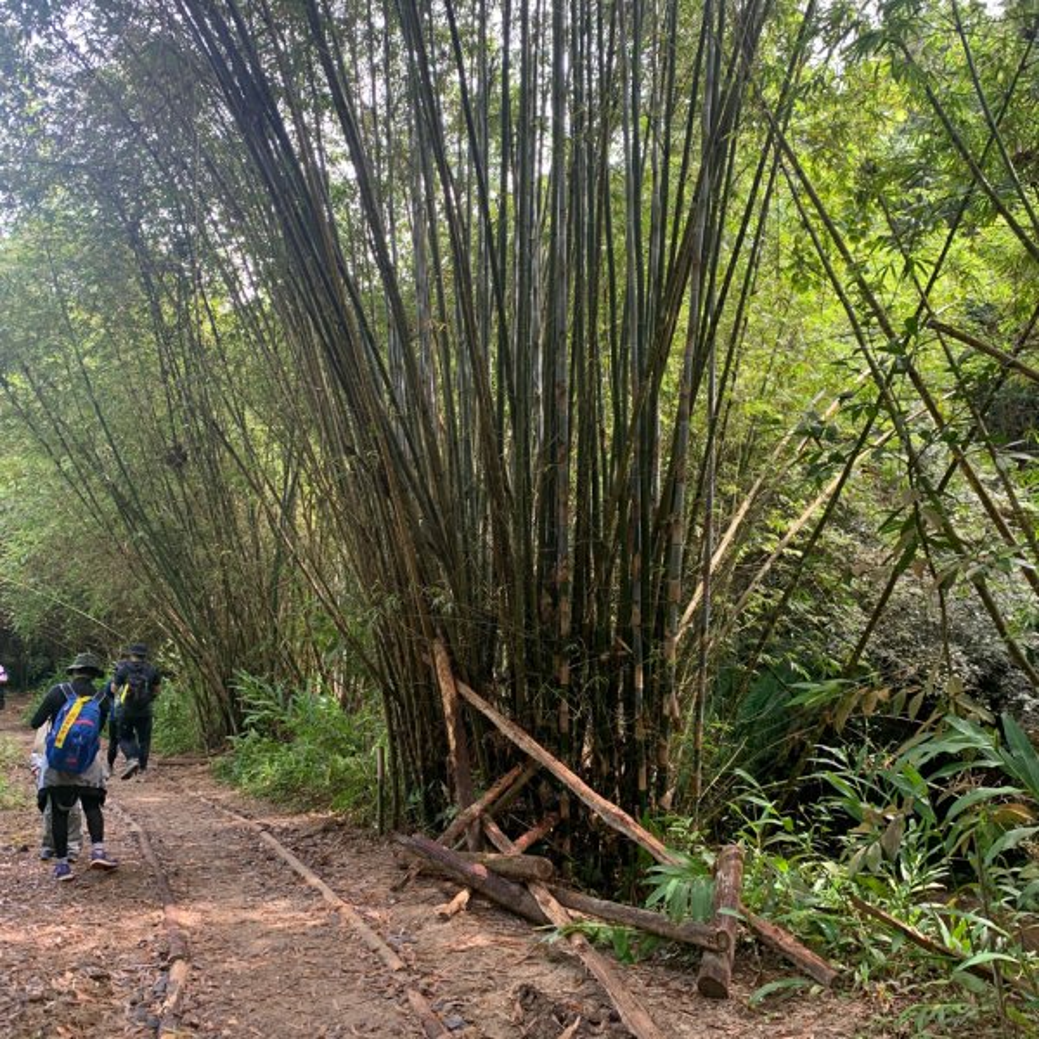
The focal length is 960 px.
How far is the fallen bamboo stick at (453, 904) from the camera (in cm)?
350.2
